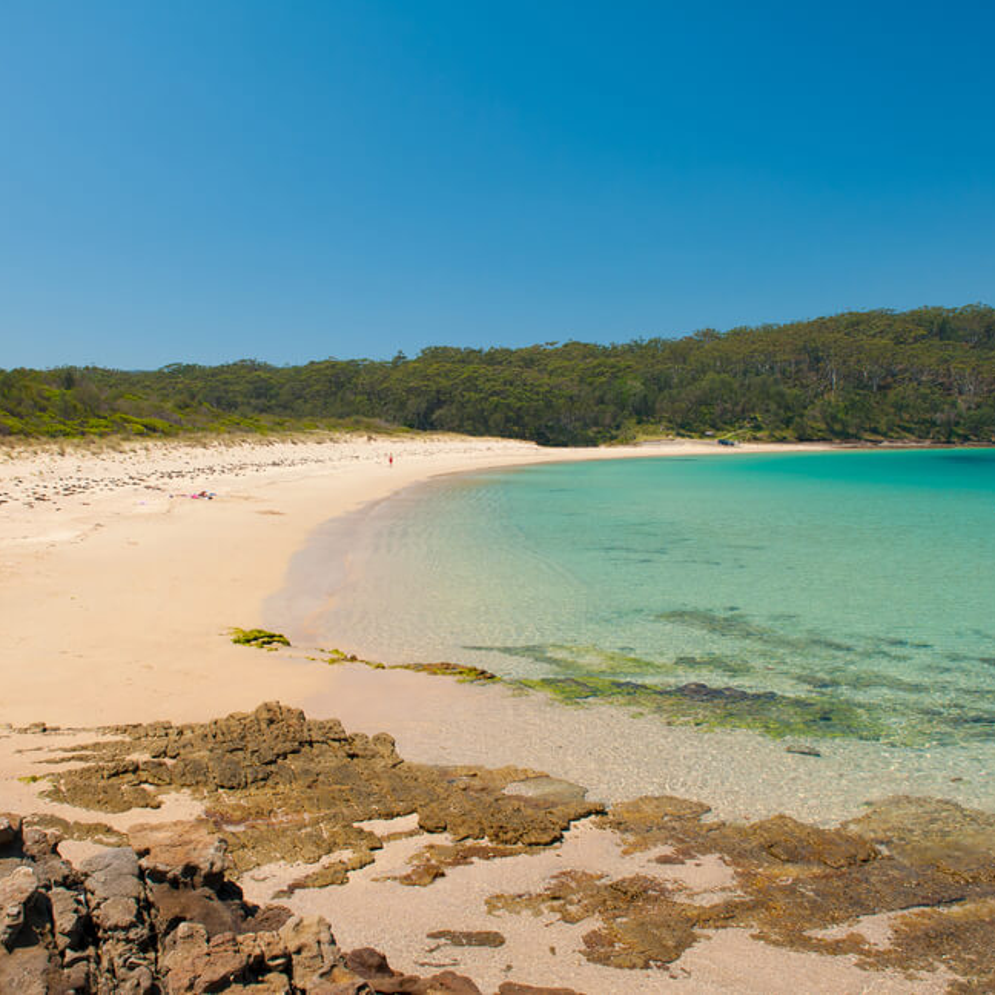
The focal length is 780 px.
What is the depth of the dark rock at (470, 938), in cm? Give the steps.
Edges: (427, 937), (505, 939)
Real span ≈ 31.7 cm
Span in pixels = √((505 - 427)² + (939 - 937)²) = 78 px
Depth = focal length · real span / span in pixels = 780 · 31.7 / 78 = 317.0 cm
